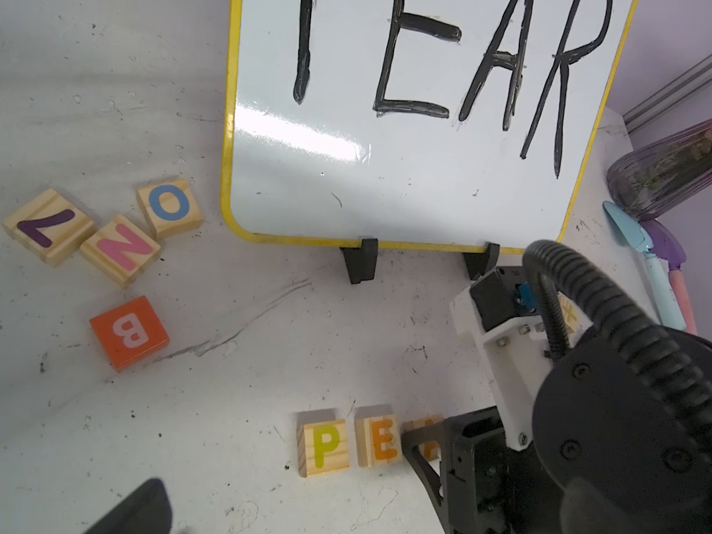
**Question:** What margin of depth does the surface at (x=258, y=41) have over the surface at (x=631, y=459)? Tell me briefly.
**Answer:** Around 0.132 m, I think.

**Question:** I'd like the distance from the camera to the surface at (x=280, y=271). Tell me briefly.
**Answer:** Depth: 0.295 m.

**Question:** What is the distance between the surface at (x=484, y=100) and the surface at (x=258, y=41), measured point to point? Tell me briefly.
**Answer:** That's roughly 0.182 m.

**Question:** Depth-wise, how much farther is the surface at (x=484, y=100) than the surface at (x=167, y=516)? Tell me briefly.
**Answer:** That's about 0.225 m.

